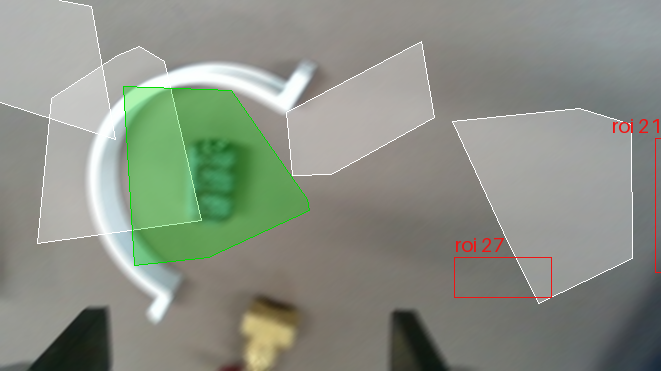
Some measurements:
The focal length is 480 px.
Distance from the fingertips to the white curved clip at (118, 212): 18.8cm.
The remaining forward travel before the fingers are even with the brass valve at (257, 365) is 14.3cm.
